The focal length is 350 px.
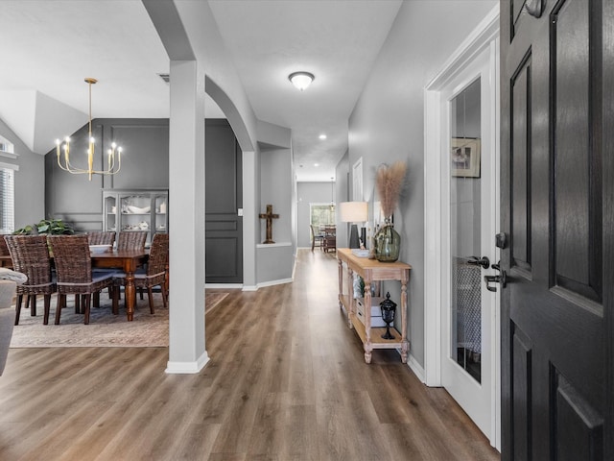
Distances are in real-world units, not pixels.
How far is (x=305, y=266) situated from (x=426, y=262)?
6715 millimetres

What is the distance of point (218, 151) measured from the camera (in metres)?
6.13

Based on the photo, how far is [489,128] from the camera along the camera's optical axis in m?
1.73

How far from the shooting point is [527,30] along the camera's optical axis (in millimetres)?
859

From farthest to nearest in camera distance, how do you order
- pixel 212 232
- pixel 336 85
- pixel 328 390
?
pixel 212 232
pixel 336 85
pixel 328 390

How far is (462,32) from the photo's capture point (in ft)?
5.94

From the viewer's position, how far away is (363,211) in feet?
12.6

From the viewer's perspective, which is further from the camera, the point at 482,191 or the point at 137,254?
the point at 137,254

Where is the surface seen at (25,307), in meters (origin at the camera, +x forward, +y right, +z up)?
(4.54, -3.61, -0.99)

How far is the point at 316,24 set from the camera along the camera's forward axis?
10.4 ft

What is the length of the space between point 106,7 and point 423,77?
8.96ft

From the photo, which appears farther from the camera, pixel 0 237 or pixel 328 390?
pixel 0 237

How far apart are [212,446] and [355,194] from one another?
3946mm

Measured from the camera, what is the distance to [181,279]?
2.56 meters

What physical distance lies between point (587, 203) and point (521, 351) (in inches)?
19.3

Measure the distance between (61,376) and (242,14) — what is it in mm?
3133

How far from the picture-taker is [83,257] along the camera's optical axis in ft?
12.0

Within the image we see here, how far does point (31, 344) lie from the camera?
10.3ft

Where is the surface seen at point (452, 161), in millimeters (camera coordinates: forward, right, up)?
(2191, 900, 425)

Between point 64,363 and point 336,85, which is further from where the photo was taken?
point 336,85

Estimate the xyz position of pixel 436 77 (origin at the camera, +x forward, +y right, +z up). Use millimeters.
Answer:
(2148, 783, 929)

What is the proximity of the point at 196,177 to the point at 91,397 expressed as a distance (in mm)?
1566

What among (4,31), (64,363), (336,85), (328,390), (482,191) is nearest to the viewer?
(482,191)
